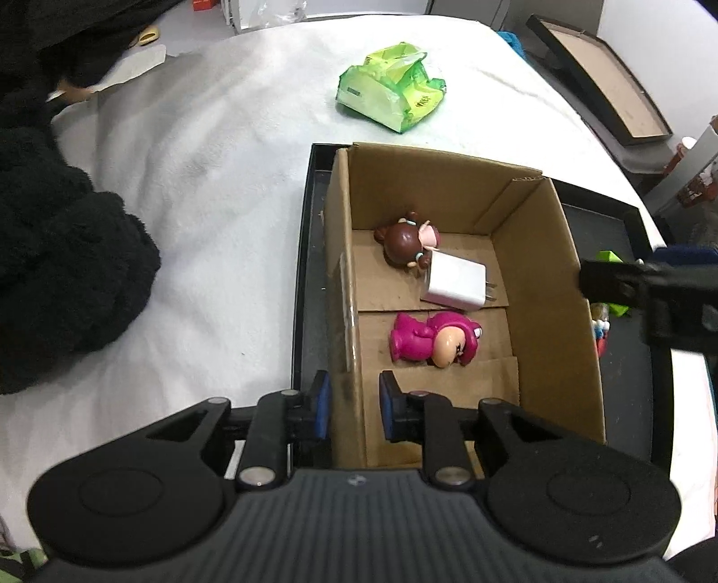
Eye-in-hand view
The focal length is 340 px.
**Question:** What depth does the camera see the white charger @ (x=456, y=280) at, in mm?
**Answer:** 237 mm

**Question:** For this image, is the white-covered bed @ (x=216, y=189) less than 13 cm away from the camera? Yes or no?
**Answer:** No

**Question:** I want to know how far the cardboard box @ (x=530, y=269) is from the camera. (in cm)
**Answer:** 22.9 cm

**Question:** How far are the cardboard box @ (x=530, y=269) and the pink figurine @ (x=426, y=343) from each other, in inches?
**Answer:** 3.9 in

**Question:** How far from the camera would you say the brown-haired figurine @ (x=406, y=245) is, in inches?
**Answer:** 9.4 in

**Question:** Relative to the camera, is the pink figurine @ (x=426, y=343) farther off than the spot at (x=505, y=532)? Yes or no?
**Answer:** Yes

